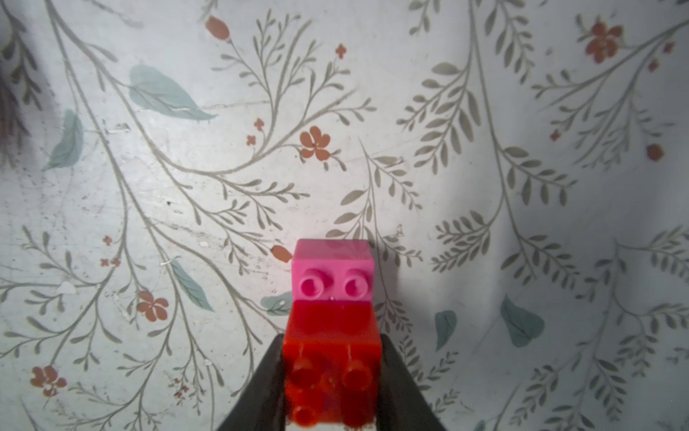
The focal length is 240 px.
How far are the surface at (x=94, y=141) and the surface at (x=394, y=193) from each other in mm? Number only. 124
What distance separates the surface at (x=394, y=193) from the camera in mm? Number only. 104
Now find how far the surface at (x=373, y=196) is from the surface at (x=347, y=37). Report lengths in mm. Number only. 57
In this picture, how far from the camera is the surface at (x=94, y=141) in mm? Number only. 97
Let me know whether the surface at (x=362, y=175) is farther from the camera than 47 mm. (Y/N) Y
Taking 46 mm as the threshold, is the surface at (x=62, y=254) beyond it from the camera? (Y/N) Y
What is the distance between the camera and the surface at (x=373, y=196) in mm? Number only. 105
